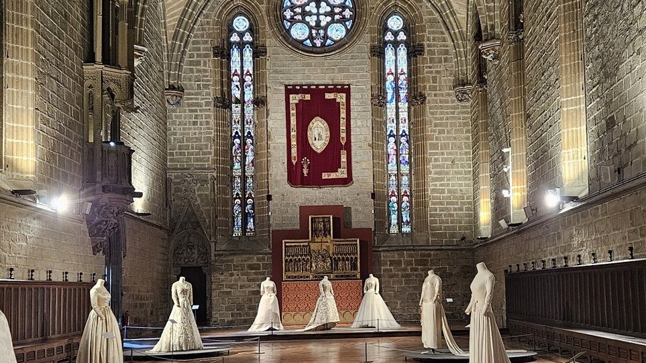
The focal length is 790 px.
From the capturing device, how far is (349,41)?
28.1m

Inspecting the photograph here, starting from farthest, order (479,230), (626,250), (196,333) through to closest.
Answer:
(479,230) → (196,333) → (626,250)

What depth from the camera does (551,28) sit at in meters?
17.0

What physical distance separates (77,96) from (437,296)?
1001 cm

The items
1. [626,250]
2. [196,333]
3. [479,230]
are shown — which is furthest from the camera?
[479,230]

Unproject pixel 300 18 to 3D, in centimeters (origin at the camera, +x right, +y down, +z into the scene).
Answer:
(-75, -574, 2845)

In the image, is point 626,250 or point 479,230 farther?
point 479,230

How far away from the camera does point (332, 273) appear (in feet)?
85.0

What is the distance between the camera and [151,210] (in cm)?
2451

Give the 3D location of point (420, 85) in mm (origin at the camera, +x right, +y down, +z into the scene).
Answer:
(3493, -3389, 27903)

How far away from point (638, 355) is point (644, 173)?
9.08 feet

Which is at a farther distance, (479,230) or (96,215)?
(479,230)

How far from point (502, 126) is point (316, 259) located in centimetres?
752

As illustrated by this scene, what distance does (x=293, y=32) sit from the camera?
28.4m

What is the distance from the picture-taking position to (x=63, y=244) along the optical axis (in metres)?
16.8

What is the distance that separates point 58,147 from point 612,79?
36.7 feet

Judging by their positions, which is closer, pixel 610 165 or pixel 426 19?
pixel 610 165

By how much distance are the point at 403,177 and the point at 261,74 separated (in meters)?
6.10

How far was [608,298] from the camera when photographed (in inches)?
473

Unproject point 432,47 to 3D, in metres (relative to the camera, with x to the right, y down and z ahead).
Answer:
(3.90, -4.71, 27.95)

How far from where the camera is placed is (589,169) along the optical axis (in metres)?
14.9

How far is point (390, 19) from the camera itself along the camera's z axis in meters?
28.4

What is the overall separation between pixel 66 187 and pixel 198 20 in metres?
12.0
